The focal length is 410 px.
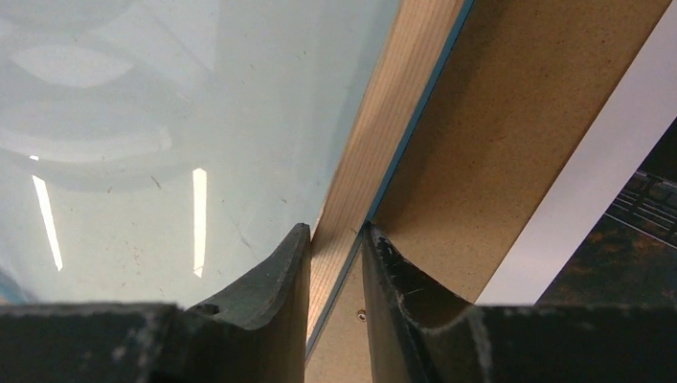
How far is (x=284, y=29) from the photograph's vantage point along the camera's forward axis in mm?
142

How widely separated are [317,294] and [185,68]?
0.340 ft

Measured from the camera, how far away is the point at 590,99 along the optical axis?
110mm

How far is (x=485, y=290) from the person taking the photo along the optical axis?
143 mm

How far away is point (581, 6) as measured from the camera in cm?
10.3

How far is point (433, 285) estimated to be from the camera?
0.090 m

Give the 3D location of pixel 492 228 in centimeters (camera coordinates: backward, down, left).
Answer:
(-13.5, 1.2, -5.0)

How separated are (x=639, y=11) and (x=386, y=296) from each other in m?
0.092

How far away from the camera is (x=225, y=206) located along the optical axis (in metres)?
0.184

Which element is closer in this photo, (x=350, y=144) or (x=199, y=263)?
(x=350, y=144)

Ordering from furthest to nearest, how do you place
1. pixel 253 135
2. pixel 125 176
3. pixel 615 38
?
pixel 125 176, pixel 253 135, pixel 615 38

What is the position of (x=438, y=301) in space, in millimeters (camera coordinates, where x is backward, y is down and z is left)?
(-79, 21, -19)

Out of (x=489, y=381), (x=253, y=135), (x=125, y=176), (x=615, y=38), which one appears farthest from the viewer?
(x=125, y=176)

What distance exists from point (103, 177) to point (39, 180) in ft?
0.184

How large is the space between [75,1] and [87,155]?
7.4 cm

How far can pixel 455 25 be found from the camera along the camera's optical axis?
0.374 ft

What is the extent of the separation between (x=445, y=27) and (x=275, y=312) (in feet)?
0.277

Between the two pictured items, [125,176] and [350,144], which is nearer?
[350,144]

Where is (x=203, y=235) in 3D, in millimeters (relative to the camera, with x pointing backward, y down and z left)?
(-196, 21, 64)

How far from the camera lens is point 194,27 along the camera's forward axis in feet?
0.513

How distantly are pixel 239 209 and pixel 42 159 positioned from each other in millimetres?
132

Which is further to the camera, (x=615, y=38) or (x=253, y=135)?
(x=253, y=135)

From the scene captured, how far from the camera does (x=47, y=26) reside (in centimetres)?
18.8
